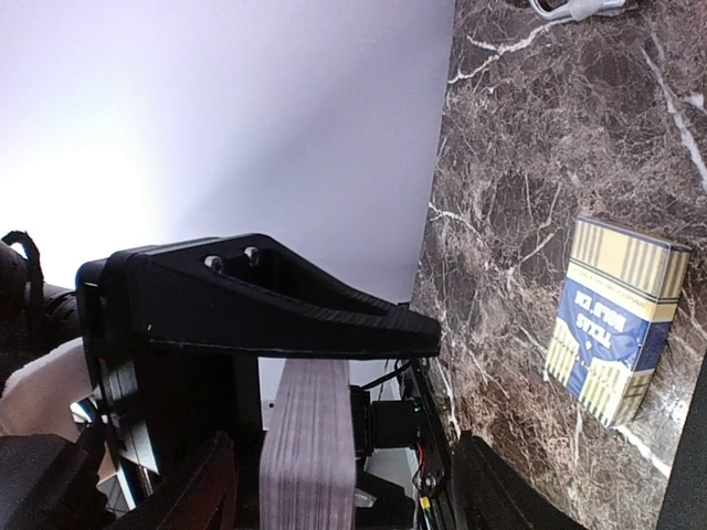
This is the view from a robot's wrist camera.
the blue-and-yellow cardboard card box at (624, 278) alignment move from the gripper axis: 12.7 centimetres to the right / 2.2 centimetres up
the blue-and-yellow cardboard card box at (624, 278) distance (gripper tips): 14.3 centimetres
